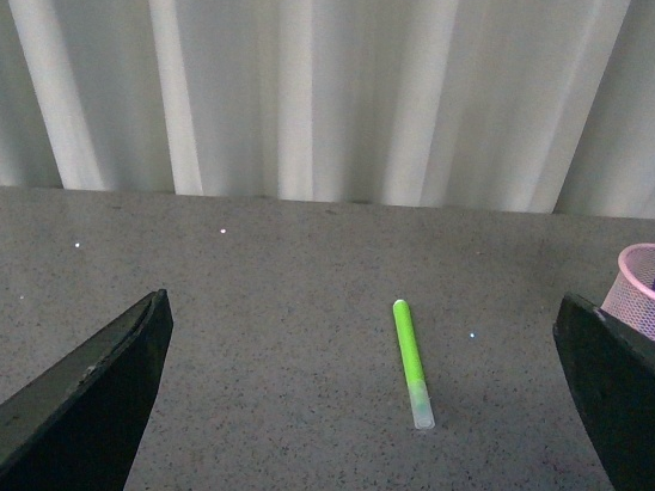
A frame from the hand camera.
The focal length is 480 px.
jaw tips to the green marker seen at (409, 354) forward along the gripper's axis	0.22 m
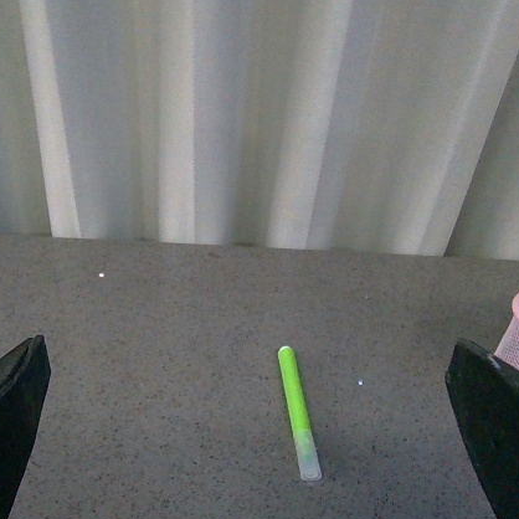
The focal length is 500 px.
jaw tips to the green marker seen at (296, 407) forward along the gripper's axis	0.22 m
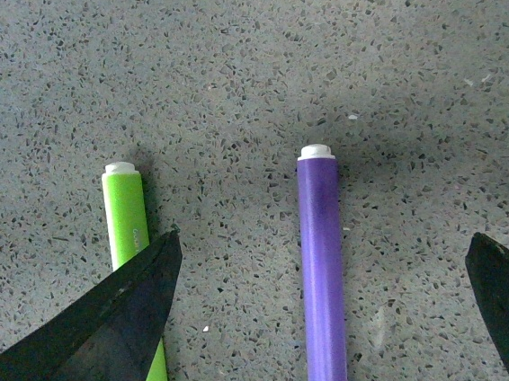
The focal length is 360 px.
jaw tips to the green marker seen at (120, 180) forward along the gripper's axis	0.05 m
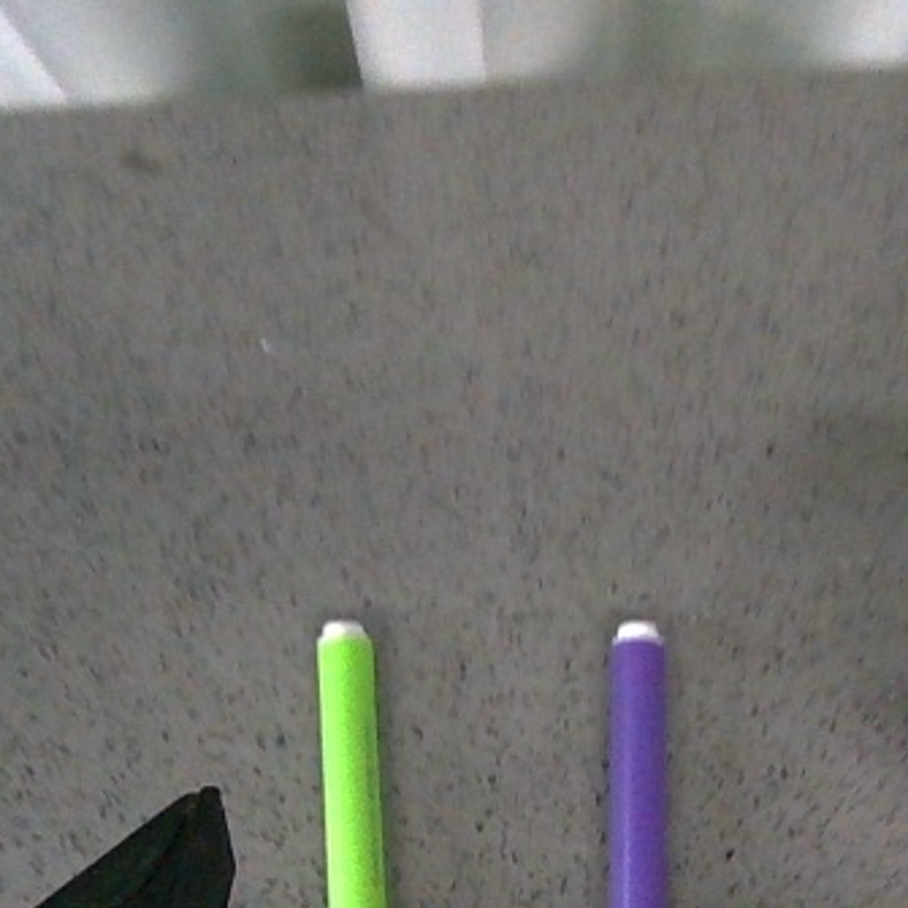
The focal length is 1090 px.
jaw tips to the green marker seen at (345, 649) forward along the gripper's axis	0.18 m
